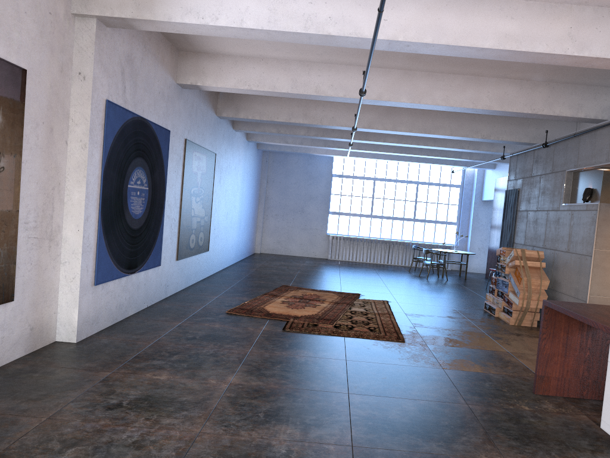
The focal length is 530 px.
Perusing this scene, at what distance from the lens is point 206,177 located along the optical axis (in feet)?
35.1

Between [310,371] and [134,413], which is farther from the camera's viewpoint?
[310,371]

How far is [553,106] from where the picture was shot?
326 inches

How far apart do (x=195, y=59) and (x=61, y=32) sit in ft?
10.3

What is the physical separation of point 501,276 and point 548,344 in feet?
15.6

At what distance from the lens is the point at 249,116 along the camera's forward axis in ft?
36.6

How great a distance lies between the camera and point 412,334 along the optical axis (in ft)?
24.9

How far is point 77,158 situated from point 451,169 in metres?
14.8

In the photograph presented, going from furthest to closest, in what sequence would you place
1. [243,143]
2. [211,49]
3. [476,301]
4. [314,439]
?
[243,143], [476,301], [211,49], [314,439]

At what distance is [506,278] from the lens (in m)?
9.62

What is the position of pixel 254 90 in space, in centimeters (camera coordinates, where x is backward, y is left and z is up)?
(-840, 116, 238)

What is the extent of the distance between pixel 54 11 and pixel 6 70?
40.5 inches

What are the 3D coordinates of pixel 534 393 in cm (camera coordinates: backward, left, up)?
(-535, -210, -155)

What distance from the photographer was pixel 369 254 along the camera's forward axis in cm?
1843

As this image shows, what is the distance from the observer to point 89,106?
5603 millimetres

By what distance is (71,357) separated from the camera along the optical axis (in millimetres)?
5228

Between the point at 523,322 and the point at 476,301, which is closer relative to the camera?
the point at 523,322

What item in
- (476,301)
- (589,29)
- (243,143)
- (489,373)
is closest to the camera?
(589,29)

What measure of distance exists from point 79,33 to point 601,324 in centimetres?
574

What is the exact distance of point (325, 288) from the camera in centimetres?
1145

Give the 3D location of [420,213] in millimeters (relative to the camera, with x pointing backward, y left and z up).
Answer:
(-18690, -3287, 947)

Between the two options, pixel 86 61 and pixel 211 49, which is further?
pixel 211 49

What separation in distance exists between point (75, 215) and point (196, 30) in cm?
237
